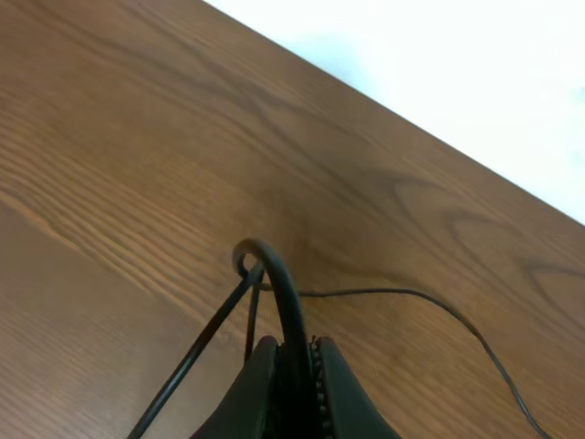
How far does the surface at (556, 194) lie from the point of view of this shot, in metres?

I'd say 0.494 m.

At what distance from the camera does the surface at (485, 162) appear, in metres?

Around 0.511 m.

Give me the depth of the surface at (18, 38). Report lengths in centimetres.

The camera is 45.6 cm from the surface at (18, 38).

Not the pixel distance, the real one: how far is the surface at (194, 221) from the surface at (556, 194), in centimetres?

About 44.4 cm.

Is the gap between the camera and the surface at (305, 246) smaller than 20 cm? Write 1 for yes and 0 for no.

0

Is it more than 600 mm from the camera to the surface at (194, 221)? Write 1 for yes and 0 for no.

0

